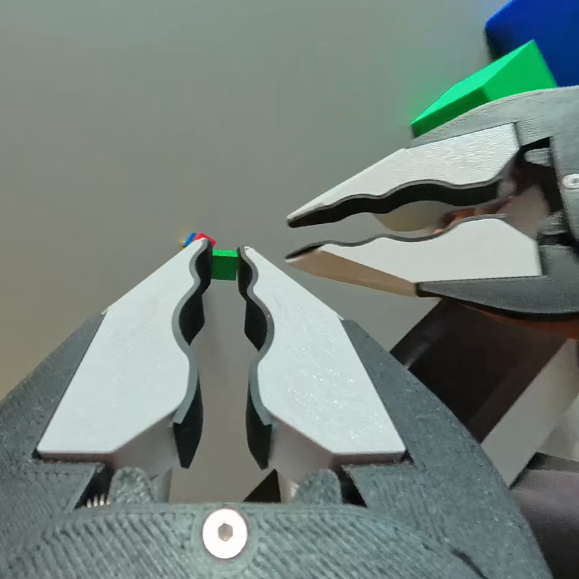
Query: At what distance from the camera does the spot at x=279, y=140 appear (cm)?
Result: 26.1 centimeters, roughly.
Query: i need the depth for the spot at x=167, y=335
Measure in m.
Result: 0.086 meters.
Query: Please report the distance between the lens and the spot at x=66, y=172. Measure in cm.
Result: Its depth is about 19.7 centimeters.
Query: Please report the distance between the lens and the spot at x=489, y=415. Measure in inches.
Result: 14.0 inches or so.
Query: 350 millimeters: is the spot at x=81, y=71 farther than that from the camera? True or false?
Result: false
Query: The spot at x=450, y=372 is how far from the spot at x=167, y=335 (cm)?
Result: They're about 30.1 centimeters apart.
